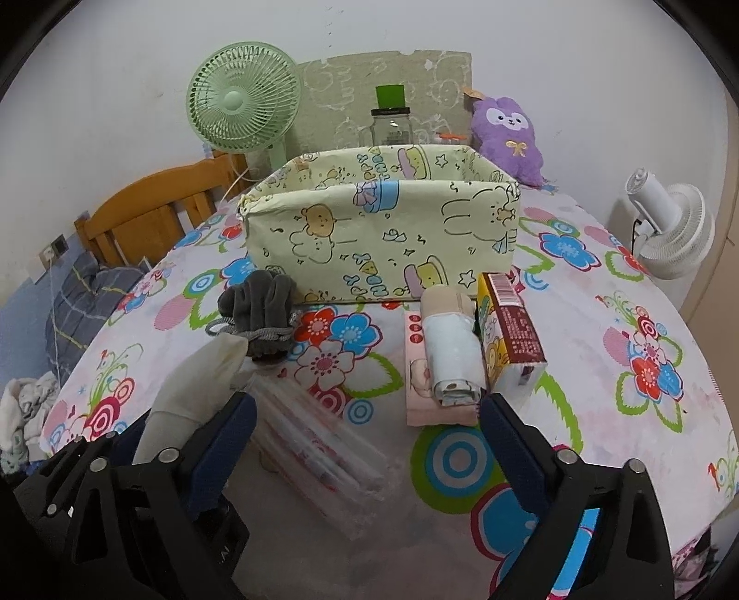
**Would you say the surface at column 372, row 459 lies more than 200 millimetres from where the camera is? Write 1 for yes and 0 for no.**
0

**Who's farther from the camera here, the surface at column 586, row 354 or the surface at column 293, row 531? Answer in a sentence.**
In this photo, of the surface at column 586, row 354 and the surface at column 293, row 531, the more distant one is the surface at column 586, row 354.

**What is the distance between the camera and the surface at column 474, row 395? Answer in a sentence.**
The surface at column 474, row 395 sits 136 millimetres from the camera.

**The surface at column 156, row 390 is how far from the camera? Answer in a sentence.**
The distance from the camera to the surface at column 156, row 390 is 181 millimetres.

**Determine whether the surface at column 319, row 548 is positioned farther from the camera than the surface at column 262, row 342. Write 1 for yes and 0 for no.**
0

